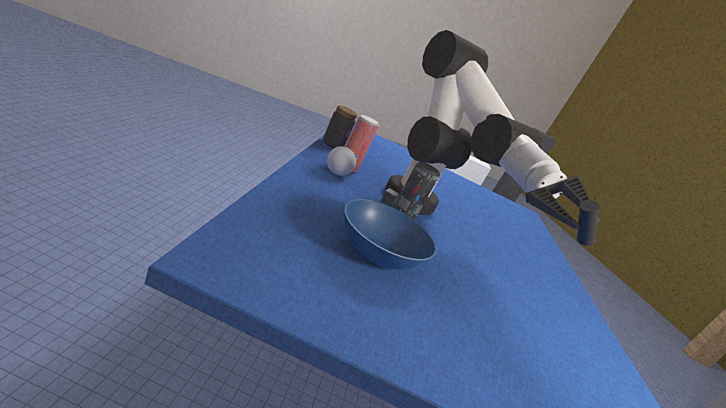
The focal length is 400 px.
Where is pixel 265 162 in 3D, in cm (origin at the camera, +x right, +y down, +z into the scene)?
(-58.7, -25.1, 239.1)

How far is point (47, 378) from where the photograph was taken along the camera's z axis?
0.896m

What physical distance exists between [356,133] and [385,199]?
17.1cm

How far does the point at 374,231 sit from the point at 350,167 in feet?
0.702

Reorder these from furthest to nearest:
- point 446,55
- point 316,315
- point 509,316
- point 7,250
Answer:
point 7,250
point 446,55
point 509,316
point 316,315

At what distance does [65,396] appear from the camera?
880mm

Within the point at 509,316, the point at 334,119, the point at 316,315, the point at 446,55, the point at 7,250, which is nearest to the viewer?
the point at 316,315

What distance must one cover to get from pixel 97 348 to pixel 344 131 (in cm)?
83.4

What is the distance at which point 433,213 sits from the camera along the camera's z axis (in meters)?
0.975

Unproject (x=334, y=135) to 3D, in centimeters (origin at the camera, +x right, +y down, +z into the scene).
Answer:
(-7.6, -18.2, 105.6)

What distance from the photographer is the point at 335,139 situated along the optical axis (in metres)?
1.060

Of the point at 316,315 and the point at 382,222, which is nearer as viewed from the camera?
the point at 316,315

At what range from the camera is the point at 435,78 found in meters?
0.896

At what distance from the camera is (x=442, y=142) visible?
85.4 centimetres

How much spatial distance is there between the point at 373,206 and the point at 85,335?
0.848m

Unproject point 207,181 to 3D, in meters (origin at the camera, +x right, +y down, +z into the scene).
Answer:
(-0.750, -0.107, 1.915)

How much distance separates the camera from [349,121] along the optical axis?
1.043m

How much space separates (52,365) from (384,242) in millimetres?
843

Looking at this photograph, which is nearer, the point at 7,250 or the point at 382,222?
the point at 382,222

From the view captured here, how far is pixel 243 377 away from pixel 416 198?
730mm

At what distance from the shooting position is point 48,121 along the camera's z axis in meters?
1.783

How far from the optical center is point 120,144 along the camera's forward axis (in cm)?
187.1
